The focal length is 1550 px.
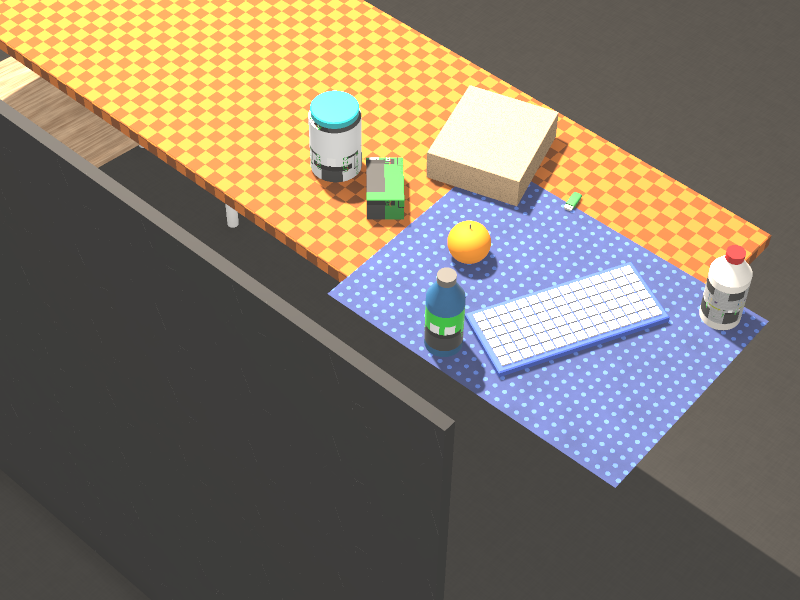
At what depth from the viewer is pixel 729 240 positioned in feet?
8.54

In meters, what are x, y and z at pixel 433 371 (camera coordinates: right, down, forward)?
(0.078, 0.166, 3.584)

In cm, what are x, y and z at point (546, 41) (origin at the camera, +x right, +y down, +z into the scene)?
(41.2, -72.7, 435.7)

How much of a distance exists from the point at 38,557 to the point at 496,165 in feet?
4.44

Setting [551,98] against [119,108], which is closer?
[119,108]

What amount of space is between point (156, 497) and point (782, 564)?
4.411 ft

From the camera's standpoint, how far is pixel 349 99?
8.568 ft

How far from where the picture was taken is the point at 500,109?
2.72 m

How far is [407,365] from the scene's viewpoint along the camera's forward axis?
3595mm

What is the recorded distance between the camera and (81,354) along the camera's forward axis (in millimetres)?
2626

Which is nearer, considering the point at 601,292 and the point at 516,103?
the point at 601,292

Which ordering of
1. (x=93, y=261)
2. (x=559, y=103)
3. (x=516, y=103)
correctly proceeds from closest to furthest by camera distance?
1. (x=93, y=261)
2. (x=516, y=103)
3. (x=559, y=103)

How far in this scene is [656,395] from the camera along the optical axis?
2387 mm

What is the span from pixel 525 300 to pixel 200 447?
1.887ft

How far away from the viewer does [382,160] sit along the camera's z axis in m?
2.65

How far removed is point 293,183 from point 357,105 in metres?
0.18

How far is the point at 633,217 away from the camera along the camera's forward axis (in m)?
2.63
